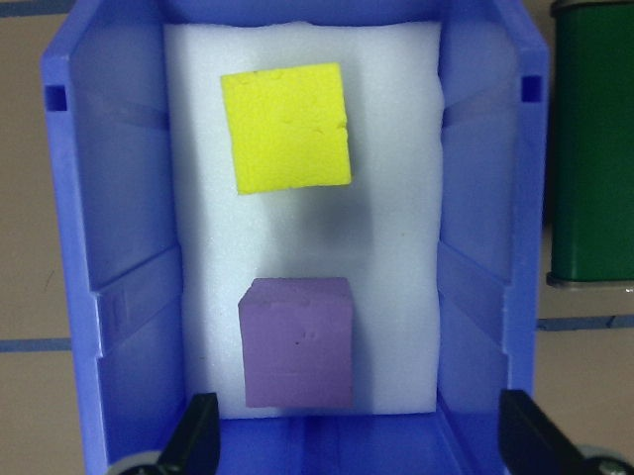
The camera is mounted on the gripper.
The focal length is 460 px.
**Can you tell if the glossy plastic bin at [105, 257] is more than 40 centimetres away from the camera? True or false?**
False.

**Find which of the point at [438, 283] and the point at [546, 435] lies farther from the camera.**
The point at [438, 283].

**For this image, is the point at [316, 154] less than 30 centimetres away from the camera? True or false?**
True.

**Hey, which is nearer the camera, the point at [517, 360] or the point at [384, 236]?**
The point at [517, 360].

**Any idea how far the glossy plastic bin at [105, 257] is from the point at [285, 294] (cm)?**
9.4 centimetres.

**Estimate how far from the lens the point at [285, 294] is. [cm]**
25.1 centimetres.

